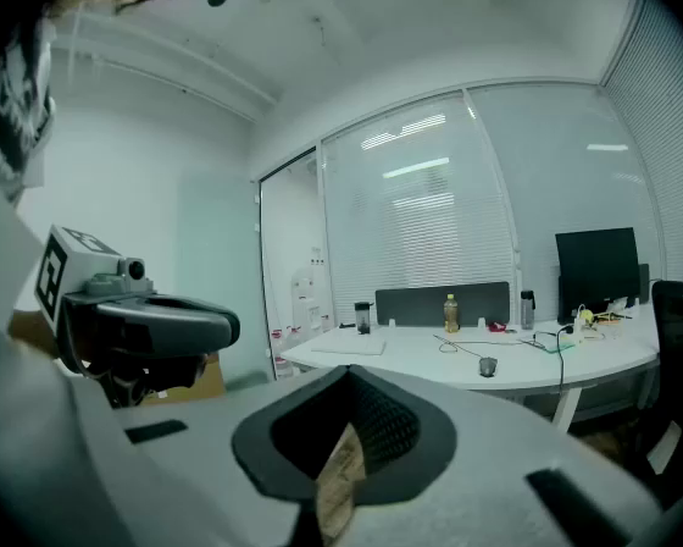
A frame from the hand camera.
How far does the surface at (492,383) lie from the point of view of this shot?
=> approximately 40.3 cm
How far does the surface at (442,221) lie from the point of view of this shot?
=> approximately 103.2 cm
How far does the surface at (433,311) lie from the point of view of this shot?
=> approximately 102.6 cm
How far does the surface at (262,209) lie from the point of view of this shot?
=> approximately 209.4 cm
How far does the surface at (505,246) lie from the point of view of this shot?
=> approximately 83.3 cm
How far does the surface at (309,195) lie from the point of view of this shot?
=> approximately 230.1 cm
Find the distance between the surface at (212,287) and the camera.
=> approximately 159.7 cm
